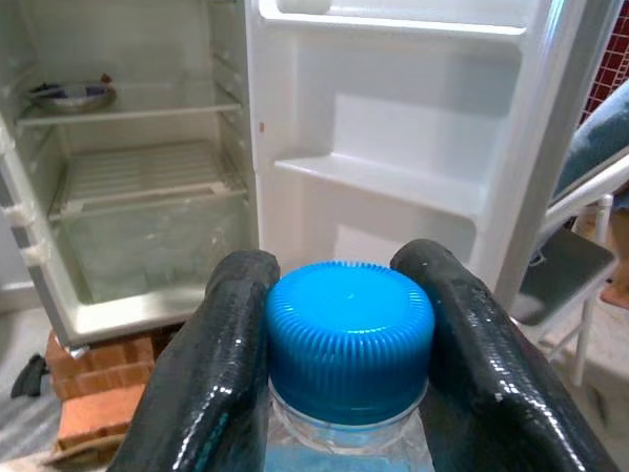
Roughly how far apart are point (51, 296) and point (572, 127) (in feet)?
2.859

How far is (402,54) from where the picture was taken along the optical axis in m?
0.523

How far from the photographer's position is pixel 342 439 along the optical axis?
7.2 cm

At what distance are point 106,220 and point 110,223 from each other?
0.010m

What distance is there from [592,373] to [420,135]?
0.955m

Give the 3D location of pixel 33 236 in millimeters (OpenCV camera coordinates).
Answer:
(-484, 0, 723)

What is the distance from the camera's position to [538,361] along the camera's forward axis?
62 mm

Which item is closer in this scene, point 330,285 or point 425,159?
point 330,285

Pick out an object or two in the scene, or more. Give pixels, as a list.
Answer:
- water bottle [348,346]

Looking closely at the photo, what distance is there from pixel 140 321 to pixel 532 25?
83.7cm

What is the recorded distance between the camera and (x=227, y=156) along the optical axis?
1.001m

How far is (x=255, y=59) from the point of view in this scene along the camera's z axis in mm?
572

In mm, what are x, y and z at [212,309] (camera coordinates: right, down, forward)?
(-17, 12, 69)

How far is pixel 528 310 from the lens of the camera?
0.749m

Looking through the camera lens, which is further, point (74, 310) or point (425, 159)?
point (74, 310)

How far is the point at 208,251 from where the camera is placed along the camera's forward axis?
96.0cm

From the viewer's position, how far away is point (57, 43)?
87.2 cm

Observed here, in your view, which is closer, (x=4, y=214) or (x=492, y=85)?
(x=492, y=85)
